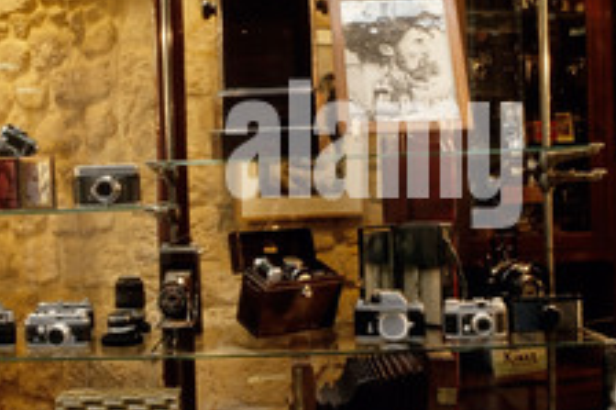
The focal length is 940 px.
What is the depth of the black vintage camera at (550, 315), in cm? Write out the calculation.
Opposite edges: (509, 319), (583, 319)
True size: about 20.7 cm
Apparent size = 583 - 509 = 74 px
Depth = focal length * true size / apparent size = 940 * 20.7 / 74 = 262.9 cm
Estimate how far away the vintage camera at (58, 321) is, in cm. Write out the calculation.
Opposite edges: (23, 324), (94, 323)
True size: about 19.8 cm
Apparent size = sqrt((94 - 23)^2 + (324 - 323)^2) = 71 px
Depth = focal length * true size / apparent size = 940 * 19.8 / 71 = 262.1 cm
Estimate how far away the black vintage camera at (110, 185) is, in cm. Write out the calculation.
Opposite edges: (72, 185), (141, 184)
True size: about 19.2 cm
Apparent size = sqrt((141 - 72)^2 + (185 - 184)^2) = 69 px
Depth = focal length * true size / apparent size = 940 * 19.2 / 69 = 261.6 cm
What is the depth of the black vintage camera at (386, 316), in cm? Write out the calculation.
Opposite edges: (353, 316), (425, 316)
True size: about 19.5 cm
Apparent size = 425 - 353 = 72 px
Depth = focal length * true size / apparent size = 940 * 19.5 / 72 = 254.6 cm
